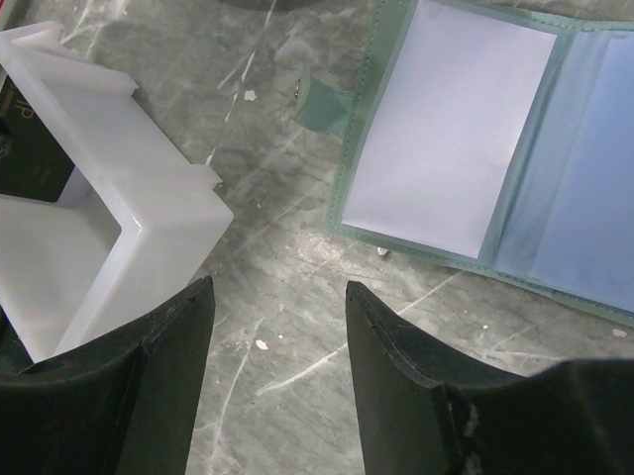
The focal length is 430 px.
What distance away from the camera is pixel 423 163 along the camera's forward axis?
180 mm

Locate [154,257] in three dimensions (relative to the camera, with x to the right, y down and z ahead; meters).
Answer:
(-0.076, 0.009, 0.195)

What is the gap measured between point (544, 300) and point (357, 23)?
0.15 metres

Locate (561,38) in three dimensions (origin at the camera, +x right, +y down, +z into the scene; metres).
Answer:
(0.092, -0.076, 0.166)

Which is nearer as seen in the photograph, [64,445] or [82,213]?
[64,445]

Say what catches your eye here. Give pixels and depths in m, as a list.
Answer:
- card holder (550,148): 0.169 m

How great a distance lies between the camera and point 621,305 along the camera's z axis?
0.542ft

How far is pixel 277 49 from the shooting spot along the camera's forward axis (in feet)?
0.73

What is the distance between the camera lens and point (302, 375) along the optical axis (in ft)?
0.80

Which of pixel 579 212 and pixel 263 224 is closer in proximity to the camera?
pixel 579 212

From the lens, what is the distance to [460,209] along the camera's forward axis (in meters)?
0.18

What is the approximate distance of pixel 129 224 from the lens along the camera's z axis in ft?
0.58

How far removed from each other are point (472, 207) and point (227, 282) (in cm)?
14.8

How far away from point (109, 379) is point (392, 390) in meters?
0.05

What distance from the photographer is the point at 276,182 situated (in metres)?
0.23

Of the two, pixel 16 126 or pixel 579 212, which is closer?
pixel 579 212

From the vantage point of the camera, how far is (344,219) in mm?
188

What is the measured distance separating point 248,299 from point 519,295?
0.472 feet
